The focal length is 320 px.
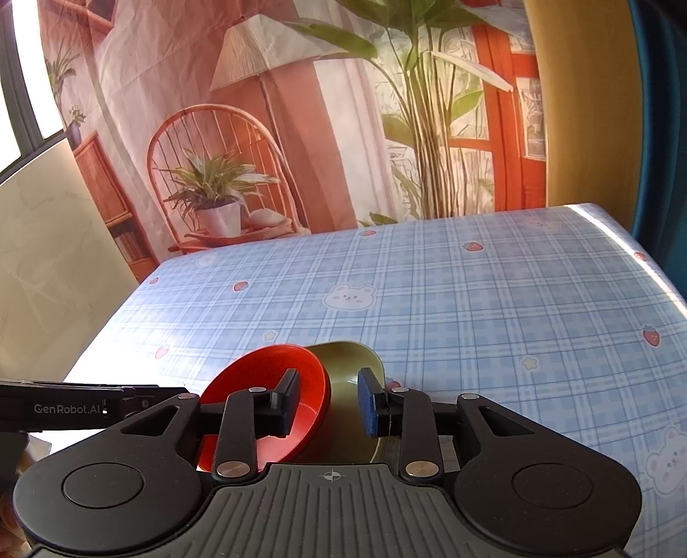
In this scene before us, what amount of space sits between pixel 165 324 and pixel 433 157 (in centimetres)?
55.4

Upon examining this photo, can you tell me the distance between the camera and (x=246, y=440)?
0.220ft

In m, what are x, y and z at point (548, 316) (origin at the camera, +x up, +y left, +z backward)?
(-0.017, -0.238, -0.291)

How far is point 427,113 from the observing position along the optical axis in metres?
0.48

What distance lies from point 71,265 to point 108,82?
0.71 meters

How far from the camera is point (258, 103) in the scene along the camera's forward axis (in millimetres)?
545

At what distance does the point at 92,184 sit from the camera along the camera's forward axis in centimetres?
80.4

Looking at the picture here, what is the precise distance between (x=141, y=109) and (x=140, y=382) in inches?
25.93

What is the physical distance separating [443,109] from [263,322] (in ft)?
1.52

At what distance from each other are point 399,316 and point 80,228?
1.22 m

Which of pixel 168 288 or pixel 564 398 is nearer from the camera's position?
pixel 564 398

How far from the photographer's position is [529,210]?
48.1 centimetres

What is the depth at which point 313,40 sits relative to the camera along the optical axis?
0.44m

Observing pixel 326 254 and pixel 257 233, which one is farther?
pixel 257 233

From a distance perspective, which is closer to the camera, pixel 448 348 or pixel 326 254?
pixel 448 348

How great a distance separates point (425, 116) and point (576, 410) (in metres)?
0.50

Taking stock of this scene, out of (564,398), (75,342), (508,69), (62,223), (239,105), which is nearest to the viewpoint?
(564,398)

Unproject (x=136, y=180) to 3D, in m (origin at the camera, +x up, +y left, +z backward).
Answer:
(0.341, 0.545, -0.759)

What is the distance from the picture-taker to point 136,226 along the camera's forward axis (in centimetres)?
87.6

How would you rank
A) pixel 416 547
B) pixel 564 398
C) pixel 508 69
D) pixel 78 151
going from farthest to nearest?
pixel 78 151
pixel 508 69
pixel 564 398
pixel 416 547

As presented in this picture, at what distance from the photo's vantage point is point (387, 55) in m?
0.43

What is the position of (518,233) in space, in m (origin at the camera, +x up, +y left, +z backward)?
(0.102, -0.291, -0.426)

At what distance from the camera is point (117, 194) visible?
810 mm
